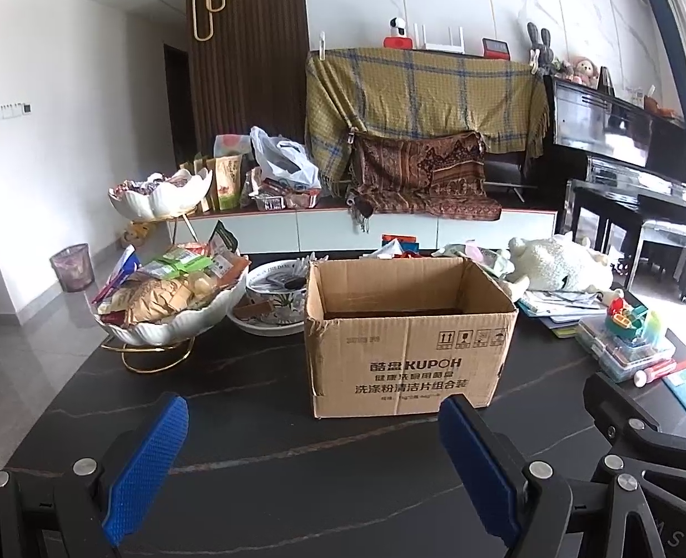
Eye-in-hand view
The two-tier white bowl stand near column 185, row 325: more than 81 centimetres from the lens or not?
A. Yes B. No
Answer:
B
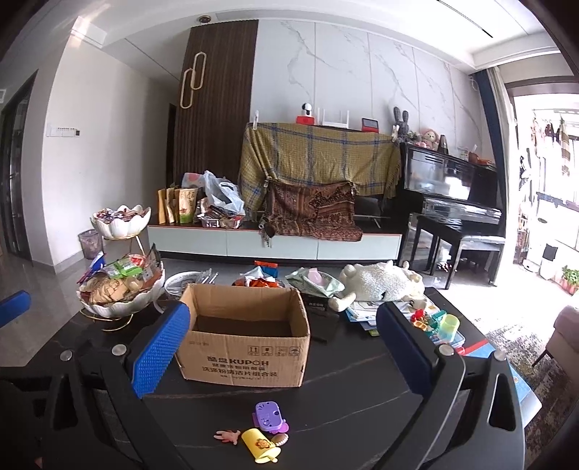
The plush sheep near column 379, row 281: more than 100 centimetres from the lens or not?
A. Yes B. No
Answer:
B
